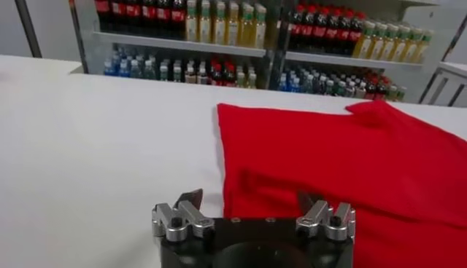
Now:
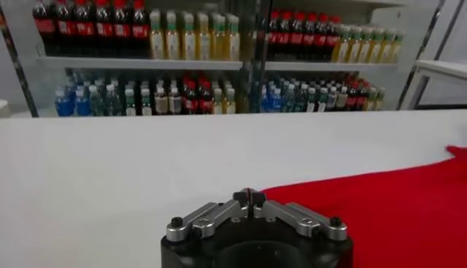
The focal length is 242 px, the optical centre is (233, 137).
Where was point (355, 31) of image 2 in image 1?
[380, 28]
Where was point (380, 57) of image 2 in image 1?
[404, 56]
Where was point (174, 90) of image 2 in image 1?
[202, 70]
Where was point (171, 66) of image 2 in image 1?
[201, 48]
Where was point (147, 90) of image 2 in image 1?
[178, 68]
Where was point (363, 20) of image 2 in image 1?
[395, 18]
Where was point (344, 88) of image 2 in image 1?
[363, 84]
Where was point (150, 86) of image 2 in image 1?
[182, 65]
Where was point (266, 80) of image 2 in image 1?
[288, 69]
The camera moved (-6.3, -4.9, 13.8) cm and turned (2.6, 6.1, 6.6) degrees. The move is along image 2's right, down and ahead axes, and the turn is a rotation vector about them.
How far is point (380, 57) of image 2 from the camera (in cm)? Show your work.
In image 1: (404, 56)
Lens distortion: small
Corrected for the turn = (404, 56) rotated by (-2.6, -6.1, -6.6) degrees = (357, 57)
Shift in x = 357 - 380 = -23 px
Pixels from centre = 357 - 233 = 124 px
Depth = (focal length × move right - pixels from centre × move ahead) / shift = (242 × (-6.3) - 124 × 13.8) / (-23) = (-1524.6 - 1711.2) / (-23) = -3235.8 / (-23) = 140.7 cm
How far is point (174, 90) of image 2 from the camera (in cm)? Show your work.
In image 1: (202, 70)
Lens distortion: small
Corrected for the turn = (202, 70) rotated by (-2.6, -6.1, -6.6) degrees = (169, 86)
Shift in x = 169 - 174 = -5 px, too small to triangulate
Depth by eye ≈ 119.6 cm
